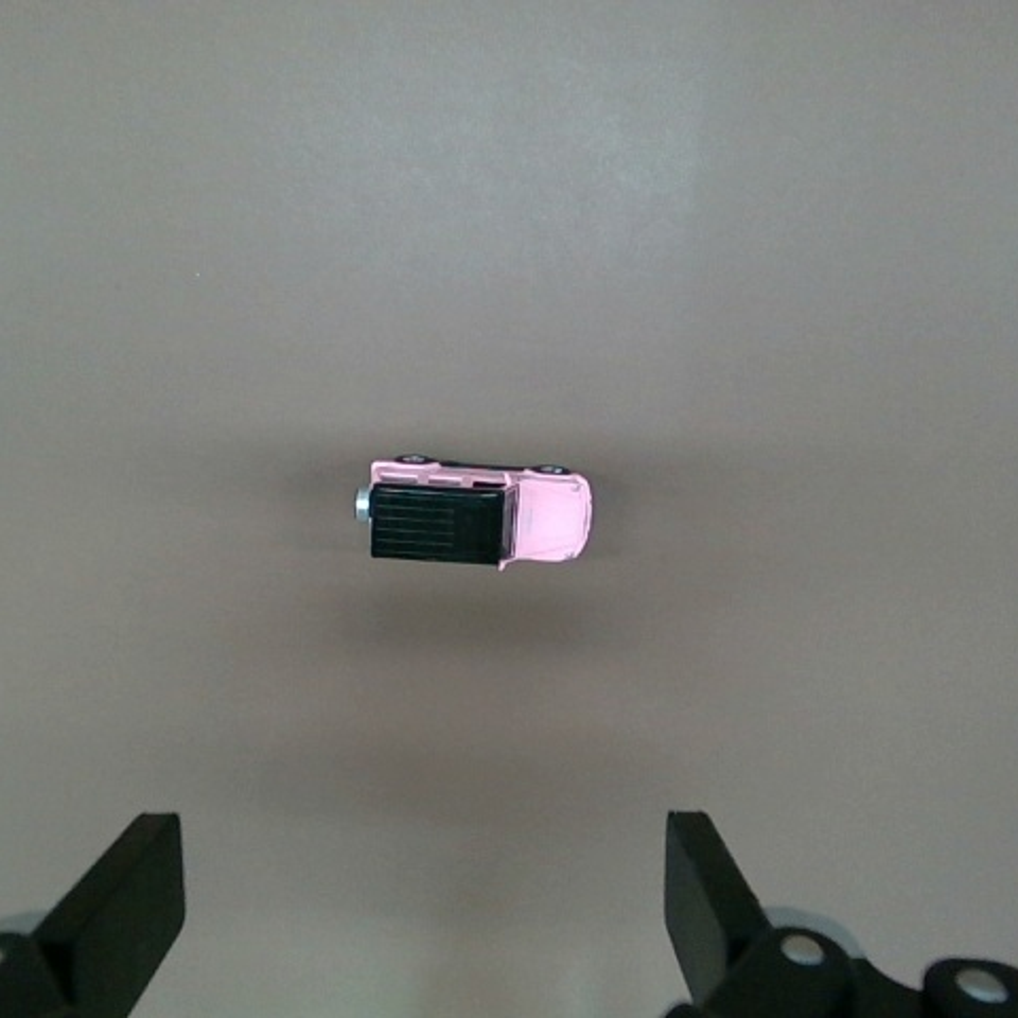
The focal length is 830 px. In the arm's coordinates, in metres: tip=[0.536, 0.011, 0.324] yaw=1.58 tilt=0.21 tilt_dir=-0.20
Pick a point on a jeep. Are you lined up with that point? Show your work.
Jeep: at (476, 512)
Spot straight below the gripper: (478, 490)
Error right in the image: about -0.001 m
Error up in the image: about -0.010 m
Image right, in the arm's axes = (cos(yaw), sin(yaw)) = (cos(1.58), sin(1.58)) = (-0.009, 1.000)
Image up, in the arm's axes = (-sin(yaw), cos(yaw)) = (-1.000, -0.009)
Move = error right * image right + error up * image up = -0.001 * (-0.009, 1.000) + (-0.010) * (-1.000, -0.009) = (0.010, -0.001) m
New position = tip + move = (0.536, 0.011) + (0.010, -0.001) = (0.546, 0.010) m
Distance to move = sqrt(0.010^2 + (-0.001)^2) = 0.010 m
Lined up (within 0.02 m)? 0.010 < 0.02, so yes
